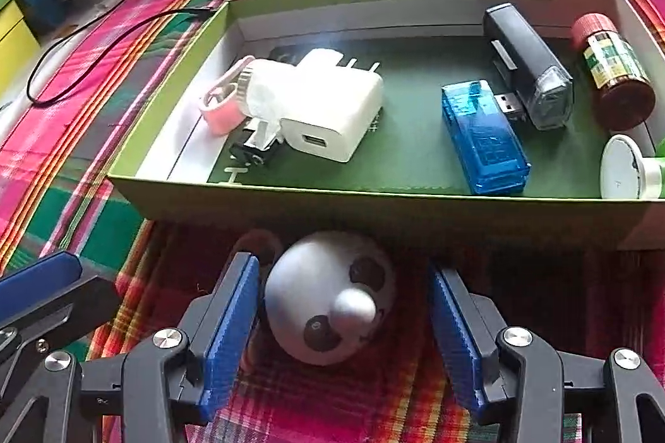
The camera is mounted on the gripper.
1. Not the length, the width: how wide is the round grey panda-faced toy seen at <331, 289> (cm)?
~4 cm
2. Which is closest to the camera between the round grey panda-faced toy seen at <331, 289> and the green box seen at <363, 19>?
the round grey panda-faced toy
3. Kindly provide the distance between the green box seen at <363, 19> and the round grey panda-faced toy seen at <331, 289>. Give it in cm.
~17 cm
